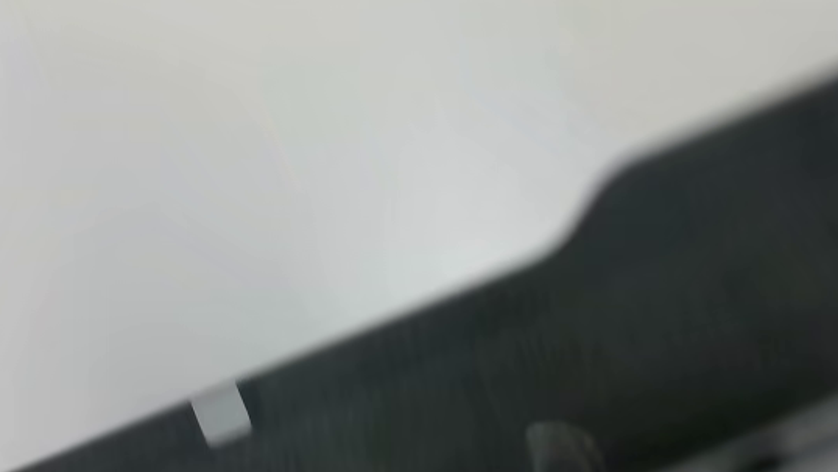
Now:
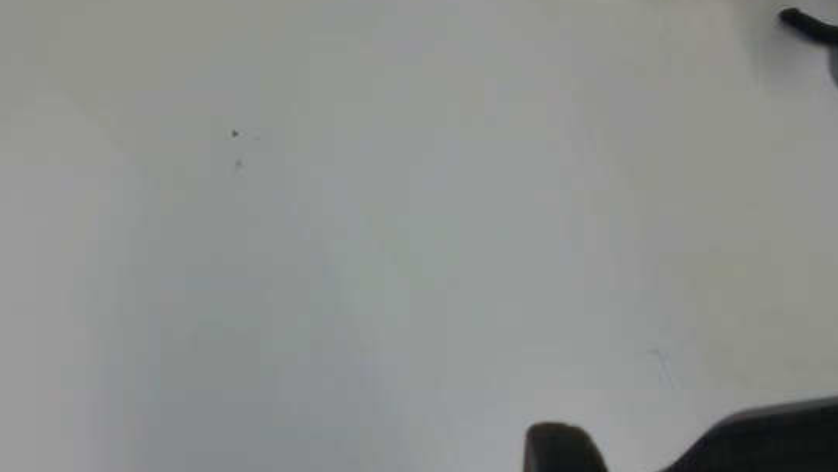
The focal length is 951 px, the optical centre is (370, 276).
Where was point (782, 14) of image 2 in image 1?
out of view
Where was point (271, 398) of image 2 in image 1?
[130, 259]
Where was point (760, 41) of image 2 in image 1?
out of view
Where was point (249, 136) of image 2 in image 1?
out of view
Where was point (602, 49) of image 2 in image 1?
out of view
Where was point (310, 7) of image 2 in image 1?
out of view
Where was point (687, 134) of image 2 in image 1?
out of view
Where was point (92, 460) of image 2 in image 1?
out of view
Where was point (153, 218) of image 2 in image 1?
out of view
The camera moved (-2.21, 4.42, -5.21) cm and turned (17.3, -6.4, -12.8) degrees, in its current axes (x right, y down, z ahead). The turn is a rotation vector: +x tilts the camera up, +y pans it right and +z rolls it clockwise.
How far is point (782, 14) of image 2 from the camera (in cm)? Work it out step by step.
In image 1: out of view, so can't triangulate
Depth ≈ 57.7 cm
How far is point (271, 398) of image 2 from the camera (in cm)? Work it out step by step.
In image 1: (130, 259)
Lens distortion: small
Without the rotation = (130, 259) rotated by (-17.3, 6.4, 12.8) degrees = (212, 506)
Disparity in y = 506 - 398 = 108 px
Pixels from centre = 506 - 276 = 230 px
Depth = (focal length × move down - pixels from centre × move ahead) / disparity = (951 × 4.42 - 230 × (-5.21)) / 108 = (4203.42 - (-1198.3)) / 108 = 5401.72 / 108 = 50.0 cm
